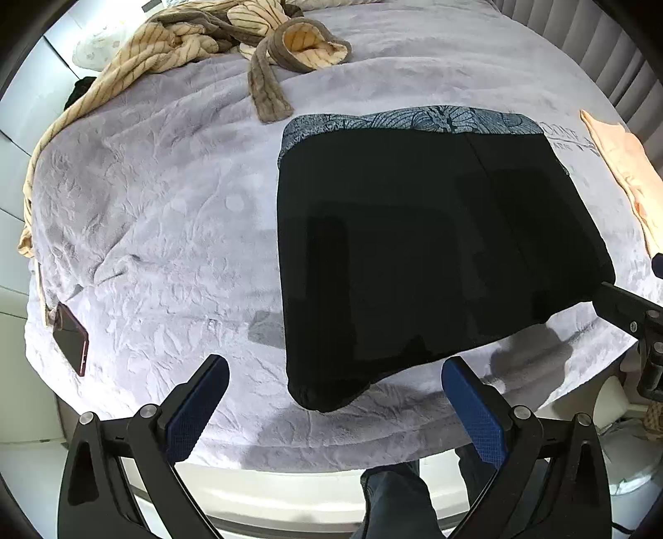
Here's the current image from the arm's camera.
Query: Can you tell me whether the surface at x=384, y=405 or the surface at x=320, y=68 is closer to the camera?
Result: The surface at x=384, y=405
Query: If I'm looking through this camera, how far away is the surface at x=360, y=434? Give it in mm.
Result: 175mm
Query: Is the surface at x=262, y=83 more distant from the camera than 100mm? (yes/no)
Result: Yes
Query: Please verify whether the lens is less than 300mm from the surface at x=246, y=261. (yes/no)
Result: Yes
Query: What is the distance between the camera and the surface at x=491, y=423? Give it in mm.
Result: 62mm
